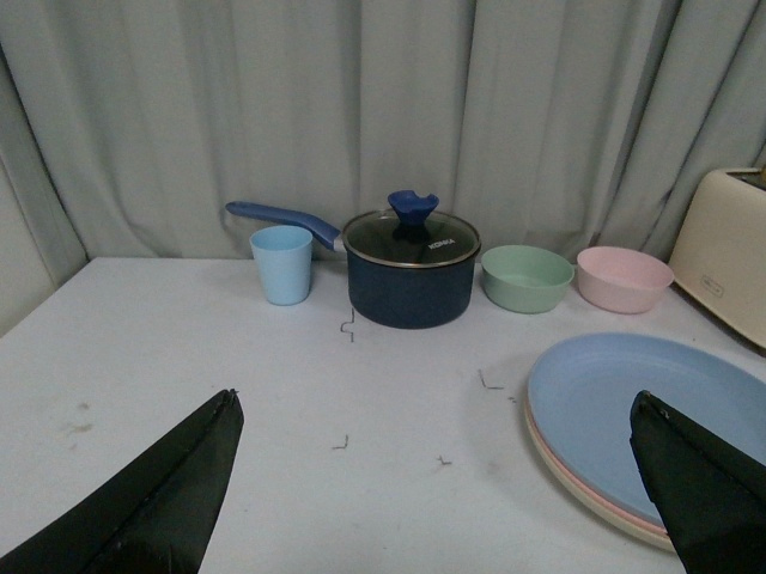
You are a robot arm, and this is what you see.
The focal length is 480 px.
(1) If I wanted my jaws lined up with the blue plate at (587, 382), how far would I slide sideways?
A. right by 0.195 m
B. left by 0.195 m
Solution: A
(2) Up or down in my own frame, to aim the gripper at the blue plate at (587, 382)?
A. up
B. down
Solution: B
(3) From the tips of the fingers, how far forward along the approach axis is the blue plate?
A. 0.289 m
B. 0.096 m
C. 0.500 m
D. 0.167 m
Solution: A
